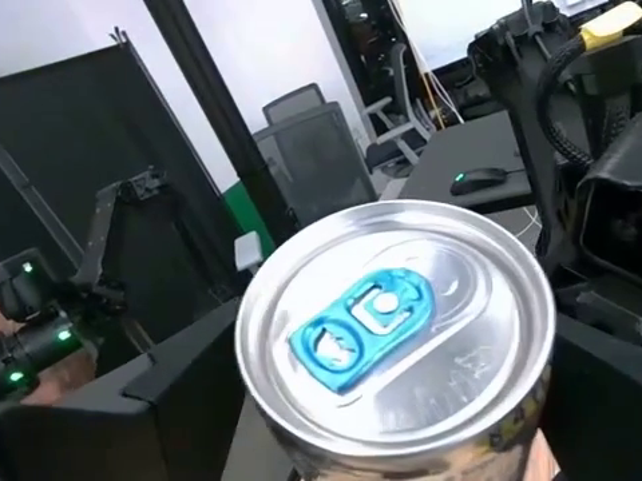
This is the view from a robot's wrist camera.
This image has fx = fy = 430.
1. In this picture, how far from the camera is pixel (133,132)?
I'd say 166 centimetres.
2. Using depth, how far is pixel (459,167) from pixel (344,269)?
Straight line: 111 centimetres.
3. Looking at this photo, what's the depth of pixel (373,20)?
Around 275 centimetres.
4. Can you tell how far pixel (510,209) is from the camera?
Close to 93 centimetres.
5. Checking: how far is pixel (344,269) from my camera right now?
9 centimetres or so.
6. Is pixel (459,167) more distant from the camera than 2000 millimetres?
no
